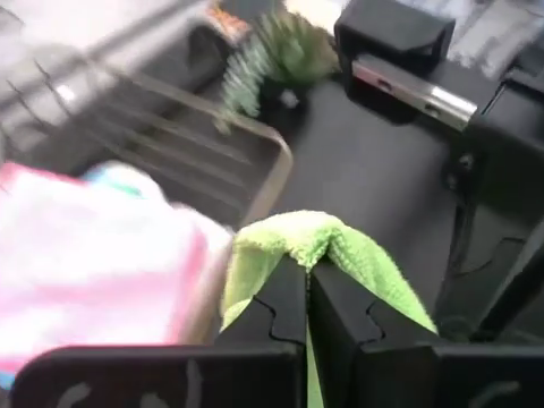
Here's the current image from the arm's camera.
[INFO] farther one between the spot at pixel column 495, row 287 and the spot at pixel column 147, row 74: spot at pixel column 147, row 74
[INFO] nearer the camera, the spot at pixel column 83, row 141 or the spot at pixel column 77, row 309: spot at pixel column 77, row 309
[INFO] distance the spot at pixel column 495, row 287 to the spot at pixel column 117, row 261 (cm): 22.2
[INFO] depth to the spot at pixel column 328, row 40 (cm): 43.4
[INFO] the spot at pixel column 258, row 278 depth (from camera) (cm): 11.1
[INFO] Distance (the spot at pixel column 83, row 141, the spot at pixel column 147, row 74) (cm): 13.8
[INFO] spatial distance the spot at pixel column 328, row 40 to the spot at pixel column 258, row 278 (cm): 39.5
